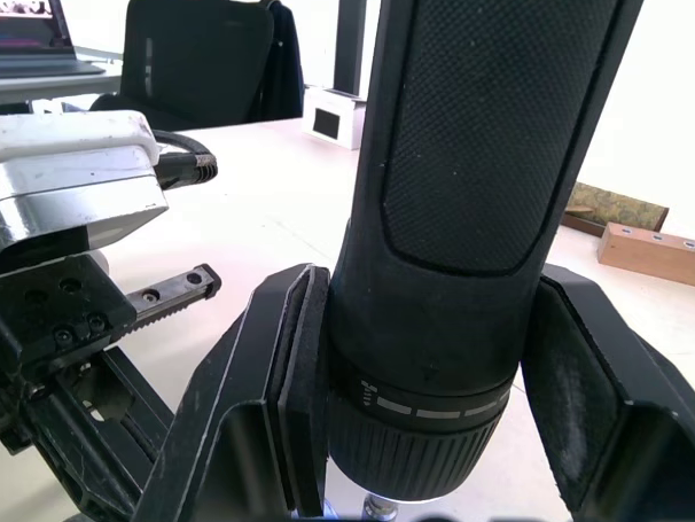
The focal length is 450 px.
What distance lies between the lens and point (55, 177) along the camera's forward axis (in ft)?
0.308

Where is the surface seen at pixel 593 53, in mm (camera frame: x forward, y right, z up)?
(61, 34, 29)

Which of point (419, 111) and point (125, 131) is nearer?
point (419, 111)

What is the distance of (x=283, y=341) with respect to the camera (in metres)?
0.068

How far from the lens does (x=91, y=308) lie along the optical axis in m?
0.128

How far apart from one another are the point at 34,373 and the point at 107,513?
0.142 feet

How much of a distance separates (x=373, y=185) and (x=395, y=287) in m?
0.017

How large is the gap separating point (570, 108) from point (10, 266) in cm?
12.6

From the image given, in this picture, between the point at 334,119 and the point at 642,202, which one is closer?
the point at 642,202

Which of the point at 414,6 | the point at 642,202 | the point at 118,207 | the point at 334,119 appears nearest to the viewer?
the point at 414,6

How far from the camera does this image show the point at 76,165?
0.320ft

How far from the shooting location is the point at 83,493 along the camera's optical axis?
12.4 centimetres

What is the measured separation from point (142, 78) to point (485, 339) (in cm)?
109.9

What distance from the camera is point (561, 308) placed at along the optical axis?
0.240ft

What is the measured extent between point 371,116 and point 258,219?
15.63 inches

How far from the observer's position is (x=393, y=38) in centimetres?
6.1

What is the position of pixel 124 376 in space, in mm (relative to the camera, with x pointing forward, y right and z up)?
(140, -70, -36)

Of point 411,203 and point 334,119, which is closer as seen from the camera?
point 411,203

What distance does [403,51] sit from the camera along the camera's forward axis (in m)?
0.061

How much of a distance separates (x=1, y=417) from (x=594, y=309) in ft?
0.536

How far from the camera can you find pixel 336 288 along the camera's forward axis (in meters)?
0.081

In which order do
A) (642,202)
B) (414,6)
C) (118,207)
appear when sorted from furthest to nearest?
1. (642,202)
2. (118,207)
3. (414,6)

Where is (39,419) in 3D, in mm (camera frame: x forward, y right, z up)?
(128, -89, -46)
